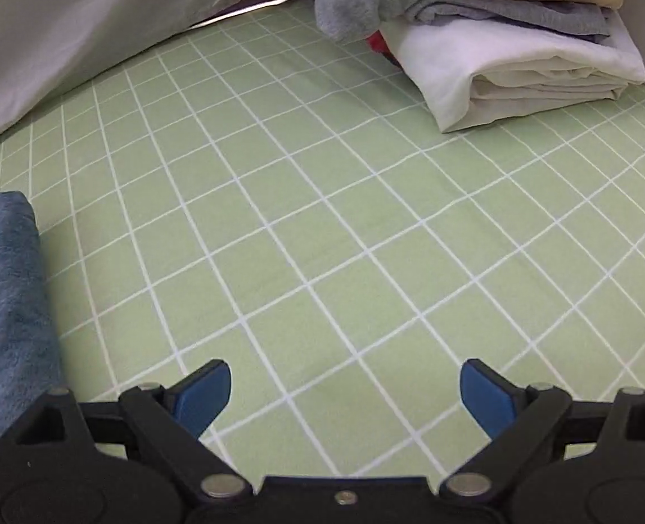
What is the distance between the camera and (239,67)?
0.338m

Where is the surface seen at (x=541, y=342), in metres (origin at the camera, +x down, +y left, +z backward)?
(0.040, -0.109, -0.186)

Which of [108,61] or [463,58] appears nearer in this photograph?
[463,58]

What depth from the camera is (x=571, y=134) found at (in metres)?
0.274

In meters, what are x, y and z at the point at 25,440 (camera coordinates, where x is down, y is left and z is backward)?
(0.036, 0.061, -0.064)

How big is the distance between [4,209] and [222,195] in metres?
0.144

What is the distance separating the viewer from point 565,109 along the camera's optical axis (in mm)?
292

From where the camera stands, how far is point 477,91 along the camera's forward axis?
25.5cm

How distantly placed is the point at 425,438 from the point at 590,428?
10.3cm

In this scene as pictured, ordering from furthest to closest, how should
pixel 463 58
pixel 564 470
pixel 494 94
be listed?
pixel 494 94 → pixel 463 58 → pixel 564 470

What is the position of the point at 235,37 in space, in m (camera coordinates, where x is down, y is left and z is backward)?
(-0.227, 0.091, -0.376)

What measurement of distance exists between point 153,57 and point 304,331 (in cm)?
34.0

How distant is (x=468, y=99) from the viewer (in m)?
0.241

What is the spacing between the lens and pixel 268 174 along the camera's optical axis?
0.259 meters

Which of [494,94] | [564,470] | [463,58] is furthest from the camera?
[494,94]

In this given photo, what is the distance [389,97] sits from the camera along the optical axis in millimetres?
300

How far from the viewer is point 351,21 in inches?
9.21

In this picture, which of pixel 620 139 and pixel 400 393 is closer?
pixel 400 393

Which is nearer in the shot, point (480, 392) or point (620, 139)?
point (480, 392)

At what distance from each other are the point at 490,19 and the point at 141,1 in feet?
1.030

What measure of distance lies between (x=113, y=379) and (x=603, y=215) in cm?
30.5

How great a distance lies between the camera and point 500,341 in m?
0.188

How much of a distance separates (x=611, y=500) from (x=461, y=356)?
145 millimetres
